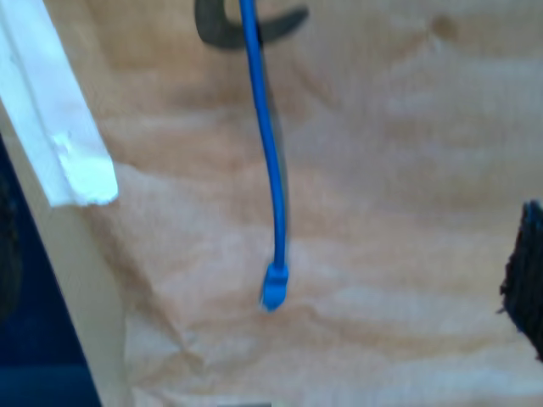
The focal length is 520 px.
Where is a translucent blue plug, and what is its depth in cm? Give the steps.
Location: (274, 287)
Edge pixels: (263, 286), (286, 289)
Size in pixels = √((286 - 263)² + (289 - 286)²) = 23 px
Real size ≈ 1.4 cm
Distance = focal length · real size / size in pixels = 520 · 1.4 / 23 = 31.7 cm
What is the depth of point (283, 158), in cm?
28.4
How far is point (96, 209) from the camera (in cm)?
31.0
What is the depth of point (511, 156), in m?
0.270
